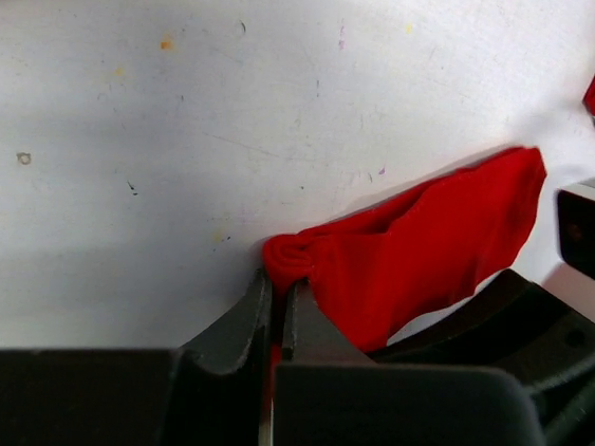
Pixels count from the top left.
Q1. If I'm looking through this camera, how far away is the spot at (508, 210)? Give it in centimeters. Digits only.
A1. 23.1

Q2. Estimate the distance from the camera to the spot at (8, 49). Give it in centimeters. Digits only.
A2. 8.7

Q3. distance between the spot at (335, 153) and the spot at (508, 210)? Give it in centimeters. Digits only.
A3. 13.2

